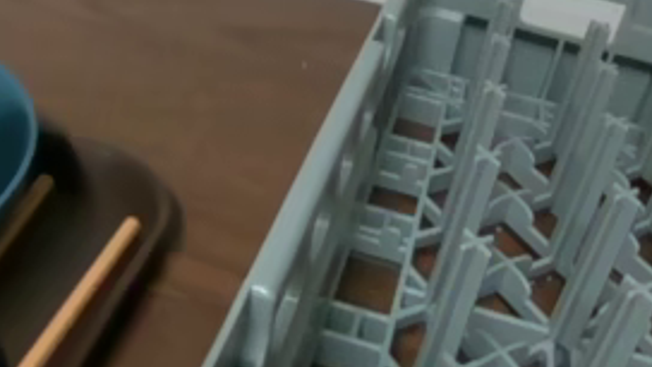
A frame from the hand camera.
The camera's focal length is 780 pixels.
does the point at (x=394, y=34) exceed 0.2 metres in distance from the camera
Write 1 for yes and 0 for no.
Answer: 1
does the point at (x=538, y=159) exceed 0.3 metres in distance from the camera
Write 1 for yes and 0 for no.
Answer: 1
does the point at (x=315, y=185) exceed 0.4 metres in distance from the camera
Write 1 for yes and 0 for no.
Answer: 0
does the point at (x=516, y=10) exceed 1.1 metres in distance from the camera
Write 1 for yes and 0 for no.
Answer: 0
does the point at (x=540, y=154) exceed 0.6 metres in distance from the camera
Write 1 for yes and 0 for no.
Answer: 0
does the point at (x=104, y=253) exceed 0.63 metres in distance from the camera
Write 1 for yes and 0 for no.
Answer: 0
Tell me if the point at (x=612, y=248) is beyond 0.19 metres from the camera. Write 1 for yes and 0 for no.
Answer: 1
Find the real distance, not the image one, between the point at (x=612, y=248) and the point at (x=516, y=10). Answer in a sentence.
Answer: I get 0.211 metres.
